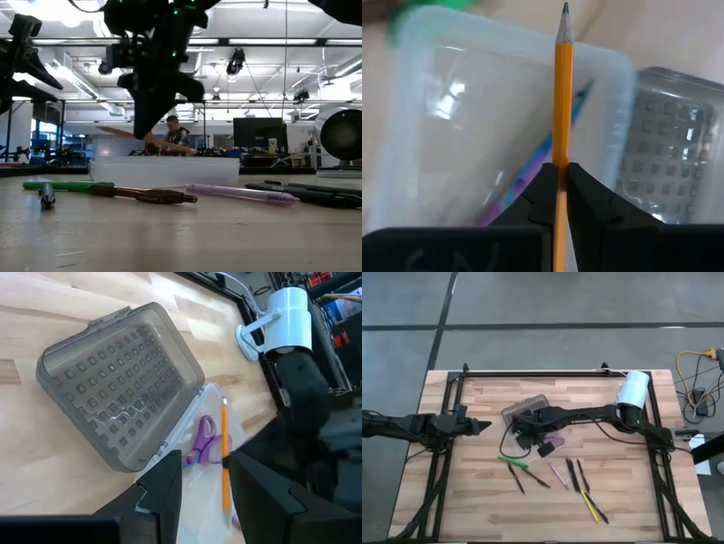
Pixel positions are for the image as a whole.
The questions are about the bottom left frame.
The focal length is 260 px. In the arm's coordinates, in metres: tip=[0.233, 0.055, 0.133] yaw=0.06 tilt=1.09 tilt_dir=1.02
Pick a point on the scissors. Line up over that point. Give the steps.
Scissors: pixel (203, 436)
Where the gripper would land: (53, 501)
Gap right in the picture ~ 0.180 m
Gap up in the picture ~ 0.106 m
Picture right, in the arm's axes = (cos(yaw), sin(yaw)) = (cos(0.06), sin(0.06)) = (0.998, 0.060)
Picture up, in the arm's axes = (-sin(yaw), cos(yaw)) = (-0.060, 0.998)
Move = gap right * picture right + gap up * picture up = 0.180 * (0.998, 0.060) + 0.106 * (-0.060, 0.998) = (0.173, 0.117) m
New position = tip + move = (0.233, 0.055) + (0.173, 0.117) = (0.406, 0.172) m
Length of the move = sqrt(0.173**2 + 0.117**2) = 0.209 m
Lined up before the move (within 0.02 m)? 0.209 >= 0.02, so no
